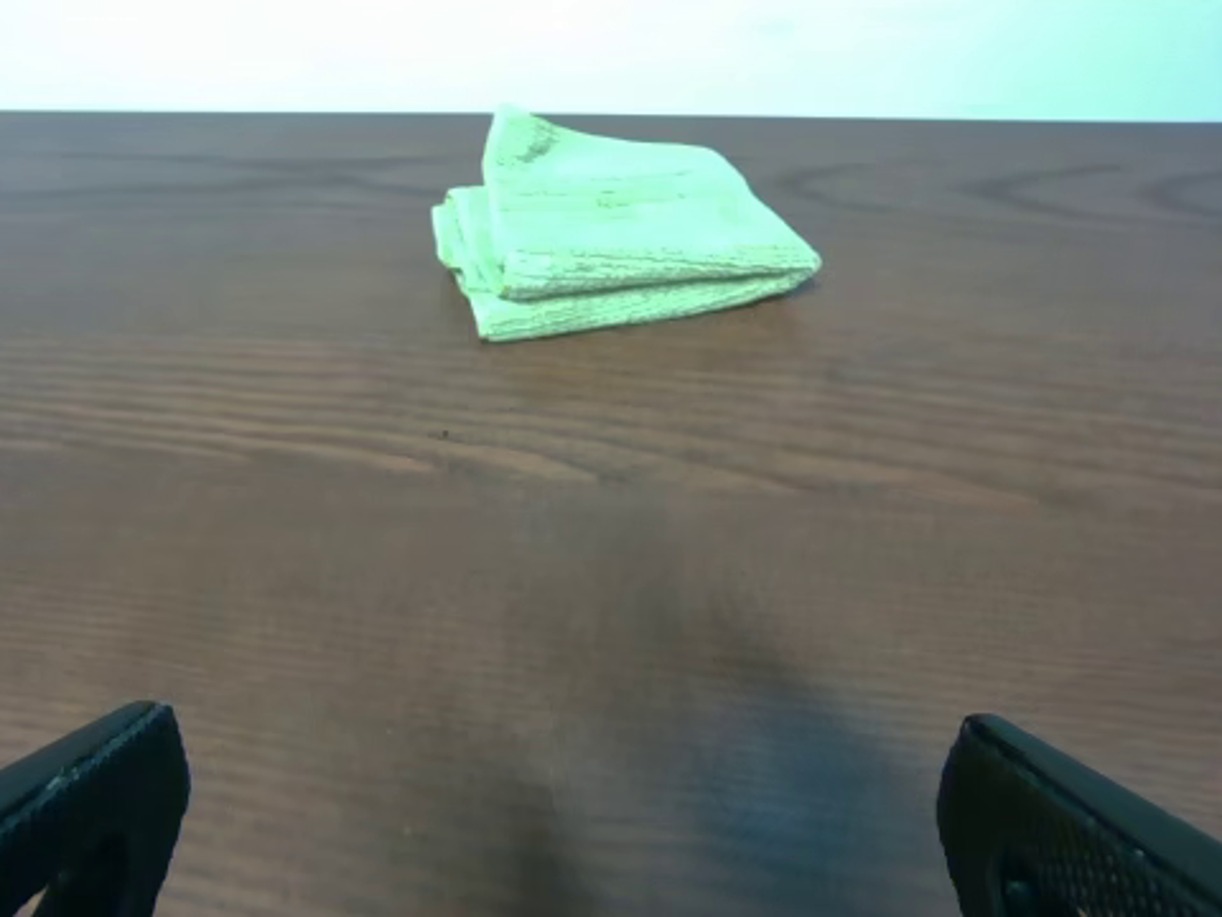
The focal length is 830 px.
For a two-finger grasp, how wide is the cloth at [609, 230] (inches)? Maybe 6.0 in.
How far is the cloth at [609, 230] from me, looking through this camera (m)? 0.378 m from the camera.
